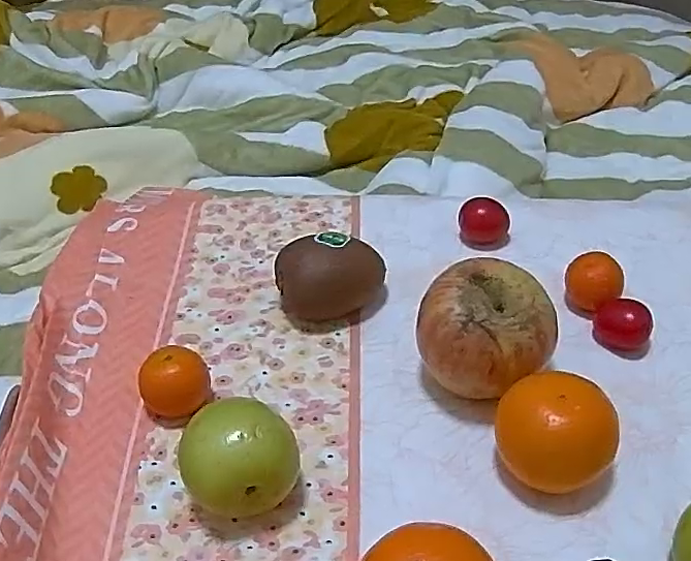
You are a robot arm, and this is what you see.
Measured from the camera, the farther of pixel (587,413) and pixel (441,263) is pixel (441,263).
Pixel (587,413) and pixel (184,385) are 195 mm apart.
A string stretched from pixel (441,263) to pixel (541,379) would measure 152 mm.
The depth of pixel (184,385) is 377 mm.
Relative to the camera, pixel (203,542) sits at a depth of 331 mm.
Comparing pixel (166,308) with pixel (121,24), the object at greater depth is pixel (121,24).
